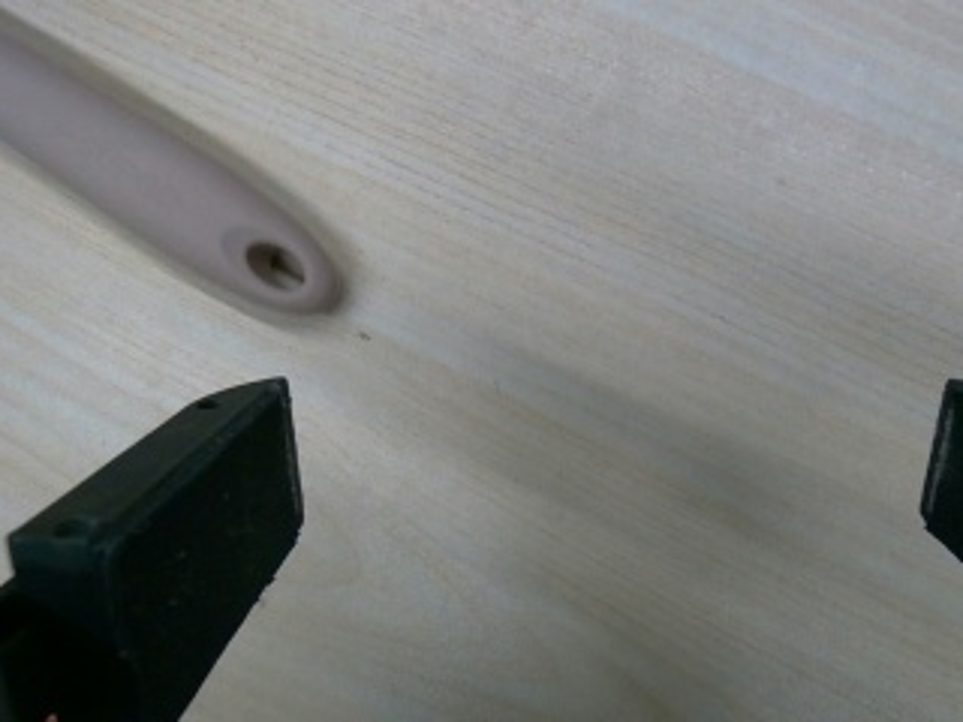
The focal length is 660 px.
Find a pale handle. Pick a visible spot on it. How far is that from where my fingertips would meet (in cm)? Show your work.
Where the fingertips would meet: at (604, 398), depth ~ 11.2 cm
Pale handle: at (179, 200), depth ~ 14.0 cm
Forward = object depth - fingertip depth = 14.0 - 11.2 = 2.8 cm
Right of the fingertips ~ -8.9 cm
Down from the fingertips ~ -4.1 cm
Distance = sqrt(forward**2 + right**2 + down**2) = sqrt(2.8**2 + (-8.9)**2 + (-4.1)**2) = 10.2 cm
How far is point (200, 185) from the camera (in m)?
0.140
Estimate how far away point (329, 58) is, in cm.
13.8
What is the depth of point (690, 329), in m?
0.132
